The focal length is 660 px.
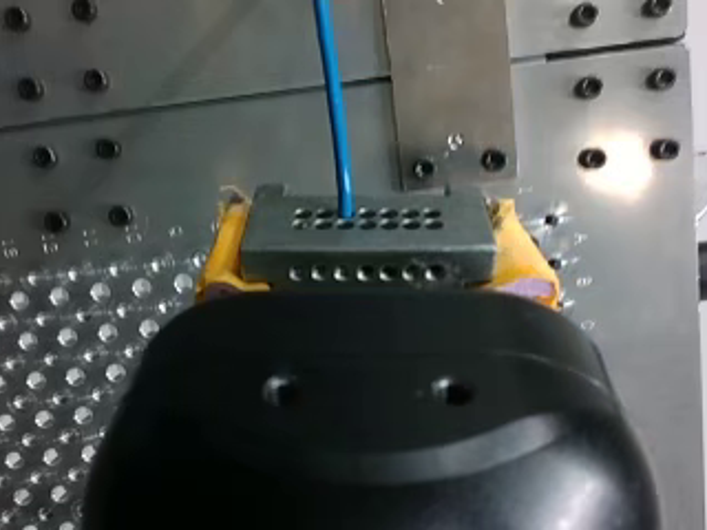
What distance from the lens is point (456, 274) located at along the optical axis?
0.375ft

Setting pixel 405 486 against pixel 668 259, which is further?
pixel 668 259

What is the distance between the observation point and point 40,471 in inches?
12.98

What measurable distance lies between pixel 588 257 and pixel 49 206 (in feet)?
0.813

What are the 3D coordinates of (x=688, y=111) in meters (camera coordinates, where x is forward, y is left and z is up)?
(0.285, -0.142, 0.065)

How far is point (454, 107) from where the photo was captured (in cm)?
28.7

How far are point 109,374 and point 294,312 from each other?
0.862ft

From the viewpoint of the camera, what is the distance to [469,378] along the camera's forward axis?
74 millimetres

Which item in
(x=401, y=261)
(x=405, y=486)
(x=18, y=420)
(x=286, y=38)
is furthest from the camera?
(x=18, y=420)

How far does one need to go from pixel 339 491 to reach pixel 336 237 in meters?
0.058

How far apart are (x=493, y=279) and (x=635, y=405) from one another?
22.9 cm

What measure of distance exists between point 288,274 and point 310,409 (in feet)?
0.153

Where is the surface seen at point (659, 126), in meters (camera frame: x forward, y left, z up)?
(0.287, -0.131, 0.059)

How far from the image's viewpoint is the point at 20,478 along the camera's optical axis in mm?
331

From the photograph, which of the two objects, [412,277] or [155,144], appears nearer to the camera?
[412,277]

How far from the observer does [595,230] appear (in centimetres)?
29.6

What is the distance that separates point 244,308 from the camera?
87mm

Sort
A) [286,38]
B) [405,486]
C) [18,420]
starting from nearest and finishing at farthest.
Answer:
[405,486]
[286,38]
[18,420]

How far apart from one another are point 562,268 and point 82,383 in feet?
0.766

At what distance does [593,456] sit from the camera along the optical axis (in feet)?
0.225

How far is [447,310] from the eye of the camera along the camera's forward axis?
8.5cm

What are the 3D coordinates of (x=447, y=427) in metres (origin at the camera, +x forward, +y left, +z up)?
(0.068, -0.010, -0.017)

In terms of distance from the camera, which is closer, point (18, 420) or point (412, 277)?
point (412, 277)
